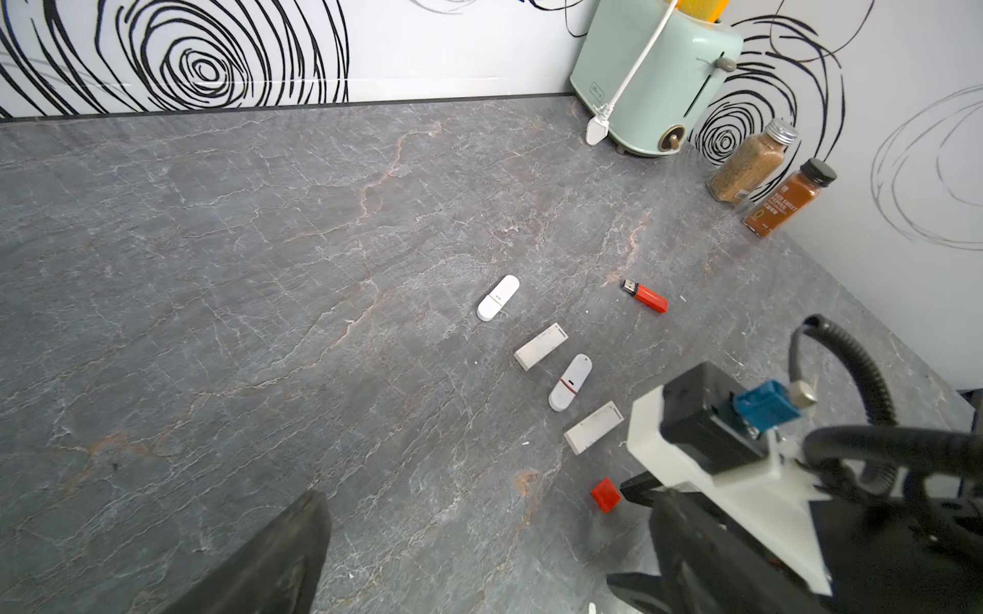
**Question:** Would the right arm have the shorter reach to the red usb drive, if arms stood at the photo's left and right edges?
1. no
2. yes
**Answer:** 2

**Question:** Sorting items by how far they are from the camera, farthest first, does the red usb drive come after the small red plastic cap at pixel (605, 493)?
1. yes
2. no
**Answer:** 2

